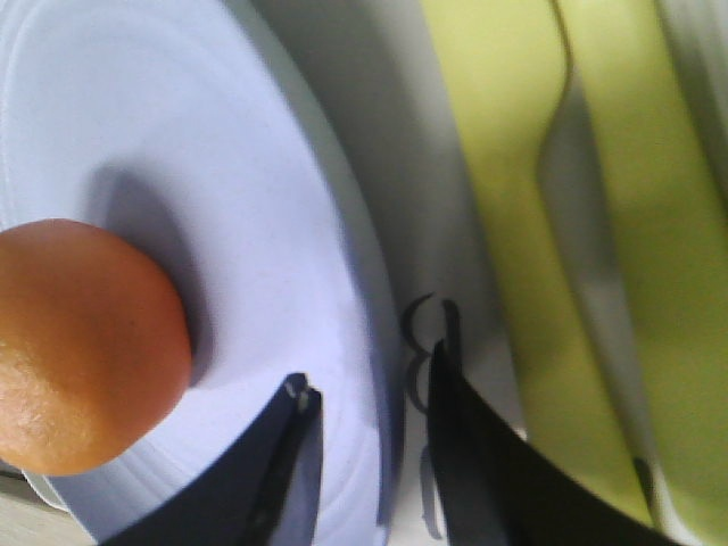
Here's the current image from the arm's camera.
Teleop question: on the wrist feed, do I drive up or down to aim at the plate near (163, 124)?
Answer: up
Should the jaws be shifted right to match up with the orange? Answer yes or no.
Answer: No
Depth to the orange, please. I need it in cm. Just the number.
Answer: 14
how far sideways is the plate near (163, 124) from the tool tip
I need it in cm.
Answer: left: 6
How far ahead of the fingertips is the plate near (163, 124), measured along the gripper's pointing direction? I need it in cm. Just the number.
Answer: 6
